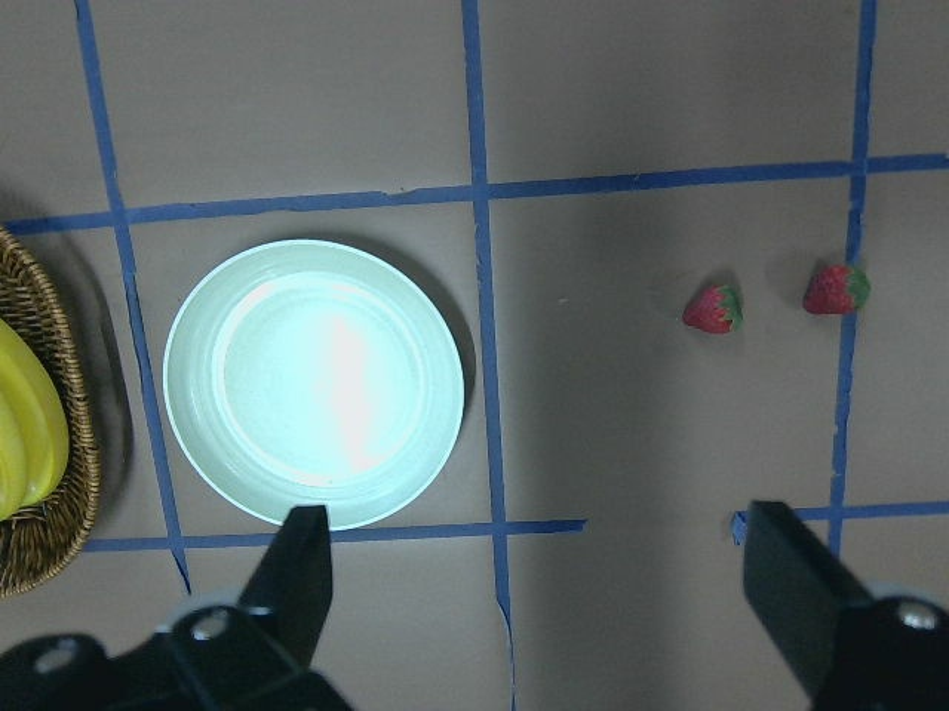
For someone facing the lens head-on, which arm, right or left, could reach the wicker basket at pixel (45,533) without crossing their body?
Right
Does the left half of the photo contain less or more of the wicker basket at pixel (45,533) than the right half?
More
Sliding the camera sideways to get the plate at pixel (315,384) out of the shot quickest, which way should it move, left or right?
Right
